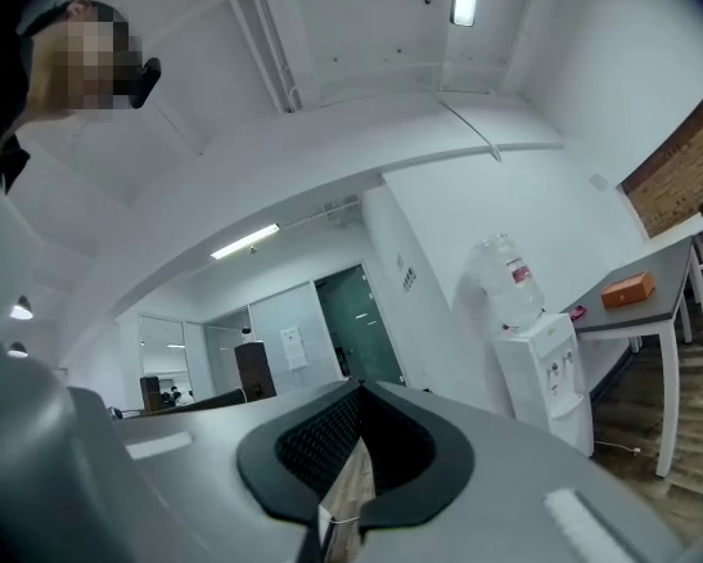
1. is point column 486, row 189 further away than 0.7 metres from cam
Yes.
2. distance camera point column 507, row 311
Approximately 64.0 centimetres.
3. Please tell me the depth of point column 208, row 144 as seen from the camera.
Approximately 153.1 centimetres.
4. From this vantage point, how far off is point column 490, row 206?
Approximately 101.4 centimetres.
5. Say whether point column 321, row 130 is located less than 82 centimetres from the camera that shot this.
No.
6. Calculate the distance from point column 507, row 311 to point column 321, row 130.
Approximately 171.8 centimetres.
